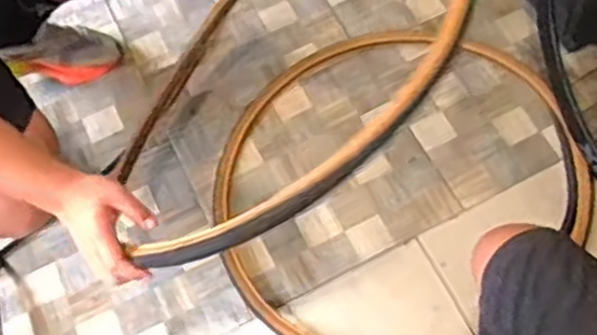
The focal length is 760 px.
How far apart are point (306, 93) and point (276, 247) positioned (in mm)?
336

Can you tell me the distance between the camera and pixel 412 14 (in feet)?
4.955

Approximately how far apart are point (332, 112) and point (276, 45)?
0.241 metres

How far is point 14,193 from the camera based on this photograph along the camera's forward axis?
0.974 meters

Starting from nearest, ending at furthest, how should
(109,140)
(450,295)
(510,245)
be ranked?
(510,245) → (450,295) → (109,140)

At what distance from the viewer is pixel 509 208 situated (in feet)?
4.161

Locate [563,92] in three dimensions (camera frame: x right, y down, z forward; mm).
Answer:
(458, -131, 1280)

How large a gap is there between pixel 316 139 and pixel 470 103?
0.288 meters

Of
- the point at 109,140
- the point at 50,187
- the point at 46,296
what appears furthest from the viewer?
the point at 109,140

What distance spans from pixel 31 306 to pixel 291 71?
61.4cm

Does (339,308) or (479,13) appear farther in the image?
(479,13)

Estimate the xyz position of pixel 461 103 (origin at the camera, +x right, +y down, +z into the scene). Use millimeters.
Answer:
(299, -116, 1372)

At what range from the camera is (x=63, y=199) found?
97.1 cm

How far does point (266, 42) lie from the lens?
5.156 feet

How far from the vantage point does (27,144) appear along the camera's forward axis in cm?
98.0

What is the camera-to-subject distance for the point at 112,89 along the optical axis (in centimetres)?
153.6

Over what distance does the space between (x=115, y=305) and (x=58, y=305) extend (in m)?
0.094

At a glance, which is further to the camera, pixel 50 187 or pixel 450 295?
pixel 450 295

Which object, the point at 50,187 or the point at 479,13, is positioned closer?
the point at 50,187

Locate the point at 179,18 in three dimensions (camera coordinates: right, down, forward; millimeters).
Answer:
(-234, -299, 1592)

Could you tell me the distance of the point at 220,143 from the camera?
1.431 meters

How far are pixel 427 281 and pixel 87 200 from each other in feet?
1.813

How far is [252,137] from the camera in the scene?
4.640ft
